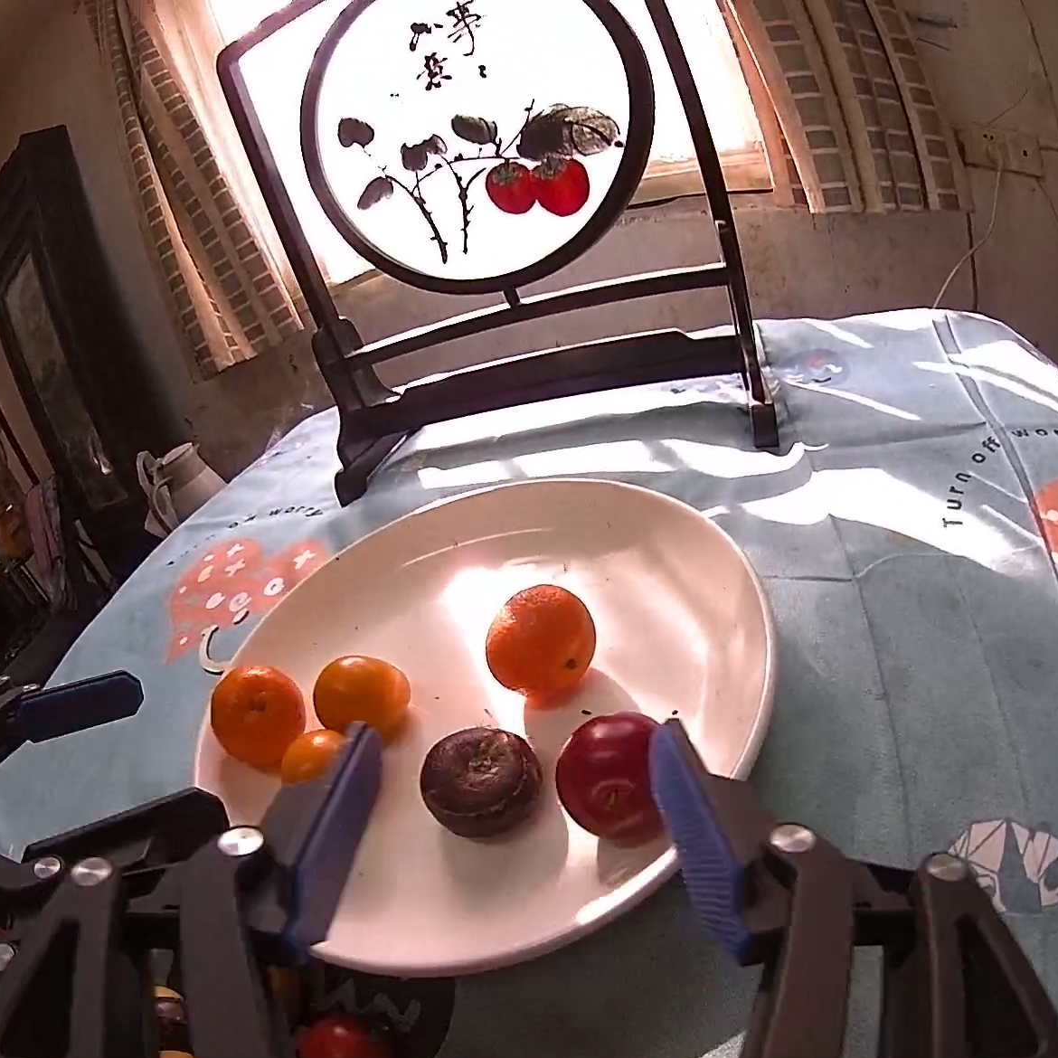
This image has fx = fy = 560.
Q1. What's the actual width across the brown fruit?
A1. Just about 4.1 centimetres.

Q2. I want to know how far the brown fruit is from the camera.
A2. Approximately 17.5 centimetres.

